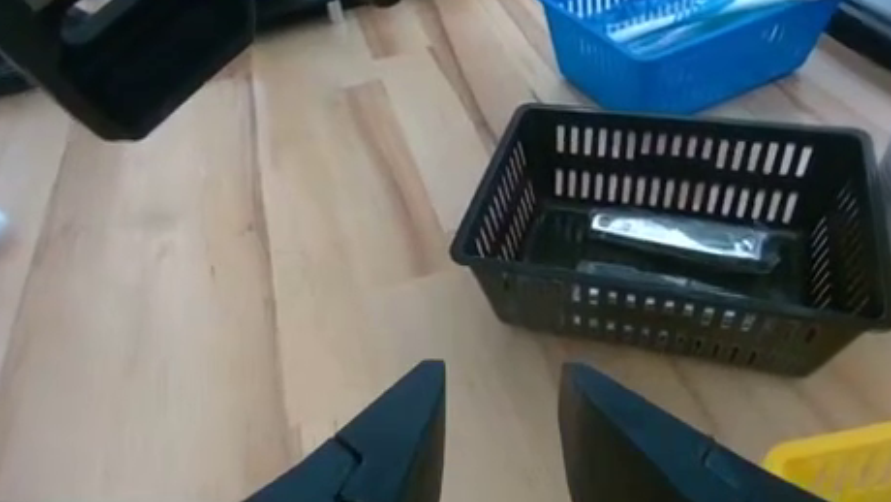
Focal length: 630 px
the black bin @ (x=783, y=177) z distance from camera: 28.7 centimeters
